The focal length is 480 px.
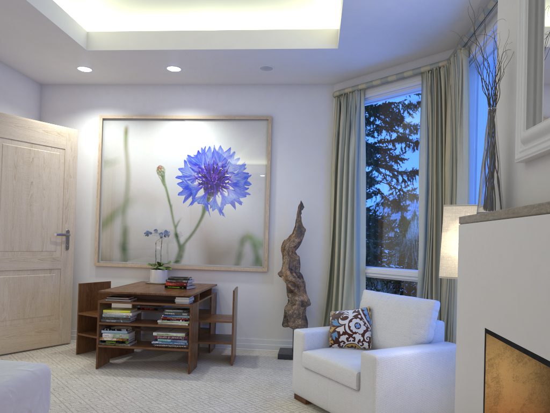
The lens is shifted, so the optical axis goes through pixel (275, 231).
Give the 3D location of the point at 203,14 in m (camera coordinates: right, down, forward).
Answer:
(-0.56, -1.70, 3.74)

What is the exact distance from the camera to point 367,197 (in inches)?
166

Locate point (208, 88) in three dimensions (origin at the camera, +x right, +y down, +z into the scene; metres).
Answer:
(-0.64, -1.37, 4.56)

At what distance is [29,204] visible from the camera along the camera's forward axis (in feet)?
13.6

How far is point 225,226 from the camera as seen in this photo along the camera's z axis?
4503 millimetres

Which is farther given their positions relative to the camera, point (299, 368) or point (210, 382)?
point (210, 382)

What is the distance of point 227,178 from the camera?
4.51 metres

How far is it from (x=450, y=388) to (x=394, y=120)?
226 centimetres

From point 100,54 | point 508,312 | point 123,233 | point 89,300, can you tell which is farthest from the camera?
point 123,233

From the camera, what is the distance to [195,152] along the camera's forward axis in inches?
179

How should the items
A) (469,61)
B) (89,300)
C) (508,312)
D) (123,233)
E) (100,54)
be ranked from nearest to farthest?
(508,312) → (469,61) → (100,54) → (89,300) → (123,233)

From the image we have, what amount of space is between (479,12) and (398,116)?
3.65 ft

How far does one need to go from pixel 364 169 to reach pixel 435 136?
72cm

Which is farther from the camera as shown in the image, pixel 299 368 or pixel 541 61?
pixel 299 368

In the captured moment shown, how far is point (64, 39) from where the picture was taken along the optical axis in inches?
142

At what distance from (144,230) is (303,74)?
208 cm

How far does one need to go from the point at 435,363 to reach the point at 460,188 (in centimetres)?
122

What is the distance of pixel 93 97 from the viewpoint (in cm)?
466

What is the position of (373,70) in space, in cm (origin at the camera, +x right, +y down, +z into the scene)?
(84, -138, 405)

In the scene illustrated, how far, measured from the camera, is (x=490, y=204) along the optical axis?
152 cm

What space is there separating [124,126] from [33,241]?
1.37m

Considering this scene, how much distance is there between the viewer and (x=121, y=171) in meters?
4.61

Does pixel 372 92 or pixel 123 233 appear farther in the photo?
pixel 123 233
